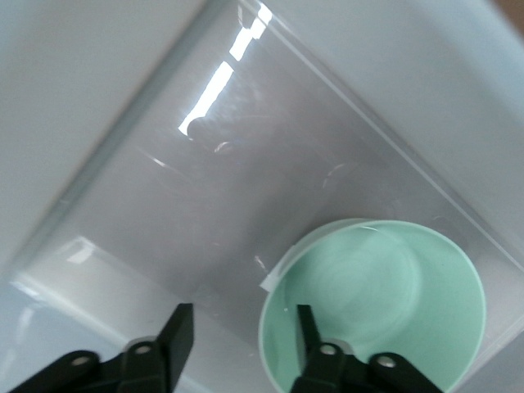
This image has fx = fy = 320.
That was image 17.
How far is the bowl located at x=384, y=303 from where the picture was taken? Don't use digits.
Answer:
twenty-one centimetres
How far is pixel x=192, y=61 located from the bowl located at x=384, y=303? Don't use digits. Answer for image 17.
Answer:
nineteen centimetres
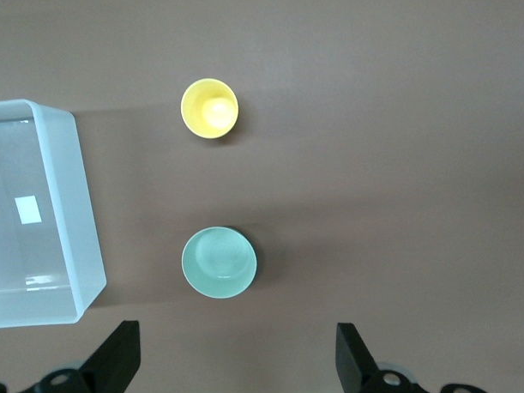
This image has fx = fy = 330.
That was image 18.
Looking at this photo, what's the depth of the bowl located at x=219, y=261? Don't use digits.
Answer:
fifty-eight centimetres
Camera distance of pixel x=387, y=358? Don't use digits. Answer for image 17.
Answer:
eleven centimetres
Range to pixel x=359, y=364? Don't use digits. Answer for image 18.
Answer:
eleven centimetres
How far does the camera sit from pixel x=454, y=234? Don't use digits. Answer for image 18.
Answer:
fifty-six centimetres
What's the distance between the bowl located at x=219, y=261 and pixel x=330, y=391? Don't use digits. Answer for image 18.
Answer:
thirty-four centimetres
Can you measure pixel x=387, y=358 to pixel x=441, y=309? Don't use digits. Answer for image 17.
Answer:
eleven centimetres
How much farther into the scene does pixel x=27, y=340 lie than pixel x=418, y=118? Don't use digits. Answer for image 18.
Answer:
eleven centimetres
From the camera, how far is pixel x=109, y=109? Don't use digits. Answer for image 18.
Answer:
fifty-three centimetres
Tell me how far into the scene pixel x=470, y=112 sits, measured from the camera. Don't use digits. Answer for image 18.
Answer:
fifty-one centimetres
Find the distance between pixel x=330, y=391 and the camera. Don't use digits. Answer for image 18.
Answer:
sixty-three centimetres
